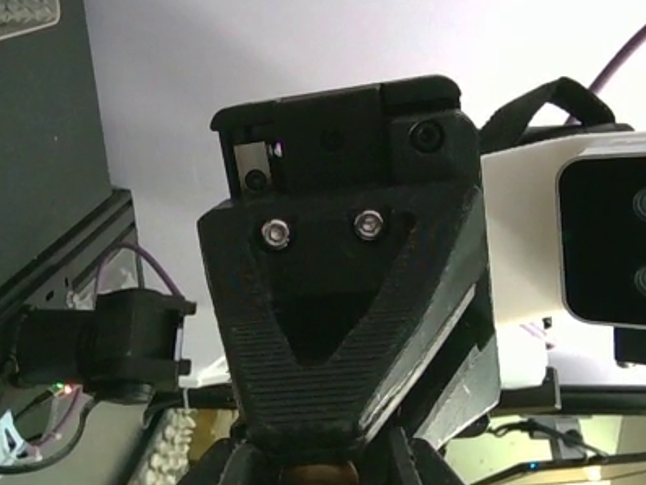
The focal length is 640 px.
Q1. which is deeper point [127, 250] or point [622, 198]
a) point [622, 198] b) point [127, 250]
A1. b

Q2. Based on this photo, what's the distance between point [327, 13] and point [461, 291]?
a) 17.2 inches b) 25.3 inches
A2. b

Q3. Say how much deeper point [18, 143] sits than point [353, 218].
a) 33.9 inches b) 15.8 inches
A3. b

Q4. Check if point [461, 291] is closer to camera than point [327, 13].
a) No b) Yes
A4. b

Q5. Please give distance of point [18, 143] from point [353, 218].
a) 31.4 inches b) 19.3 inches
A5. b

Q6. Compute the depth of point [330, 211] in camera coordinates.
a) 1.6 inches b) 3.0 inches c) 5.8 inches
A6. c

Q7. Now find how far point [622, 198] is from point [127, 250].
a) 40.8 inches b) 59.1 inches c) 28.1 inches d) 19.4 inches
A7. c

